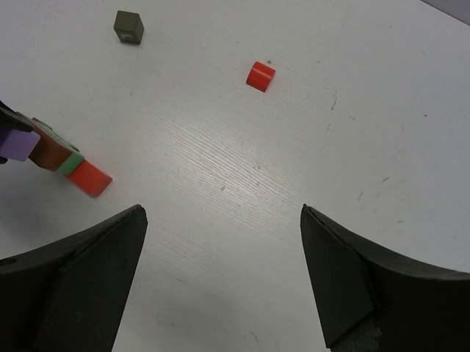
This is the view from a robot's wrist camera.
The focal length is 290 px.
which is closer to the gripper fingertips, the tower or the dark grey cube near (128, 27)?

The tower

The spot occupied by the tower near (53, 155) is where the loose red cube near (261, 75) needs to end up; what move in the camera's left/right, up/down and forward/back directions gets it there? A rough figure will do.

226 millimeters left; 119 millimeters down; 101 millimeters back

